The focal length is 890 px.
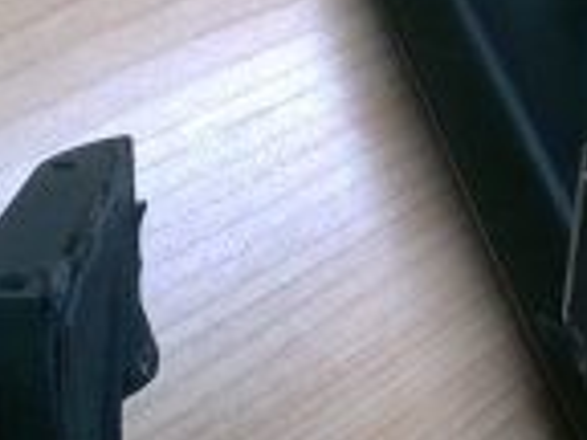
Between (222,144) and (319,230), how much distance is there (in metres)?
0.03

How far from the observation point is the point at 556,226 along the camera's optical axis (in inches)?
5.92

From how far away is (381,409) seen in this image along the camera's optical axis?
15.9 cm

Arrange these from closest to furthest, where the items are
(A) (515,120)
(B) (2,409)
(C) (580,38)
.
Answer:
(B) (2,409) < (A) (515,120) < (C) (580,38)

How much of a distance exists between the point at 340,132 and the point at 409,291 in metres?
0.03

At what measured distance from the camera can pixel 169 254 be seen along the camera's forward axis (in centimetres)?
15.8

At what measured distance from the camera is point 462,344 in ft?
0.55

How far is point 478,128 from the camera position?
0.16 metres

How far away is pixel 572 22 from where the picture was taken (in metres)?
0.18

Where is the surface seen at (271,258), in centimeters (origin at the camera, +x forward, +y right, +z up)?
(16.3, -0.4, -0.7)

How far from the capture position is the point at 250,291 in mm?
160

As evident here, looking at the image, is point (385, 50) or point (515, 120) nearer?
point (515, 120)

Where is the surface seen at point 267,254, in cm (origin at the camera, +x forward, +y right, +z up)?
(16.3, -0.5, -0.6)

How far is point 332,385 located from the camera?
0.16 m

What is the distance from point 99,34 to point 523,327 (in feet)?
0.32

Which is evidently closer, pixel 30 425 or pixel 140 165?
pixel 30 425

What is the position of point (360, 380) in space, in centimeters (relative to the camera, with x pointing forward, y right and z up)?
(16.0, 1.2, -2.9)

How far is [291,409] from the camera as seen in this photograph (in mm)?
155

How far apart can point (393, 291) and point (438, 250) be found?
13mm

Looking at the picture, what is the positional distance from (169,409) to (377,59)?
8.3cm

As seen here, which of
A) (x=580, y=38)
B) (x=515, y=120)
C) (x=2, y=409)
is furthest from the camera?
(x=580, y=38)
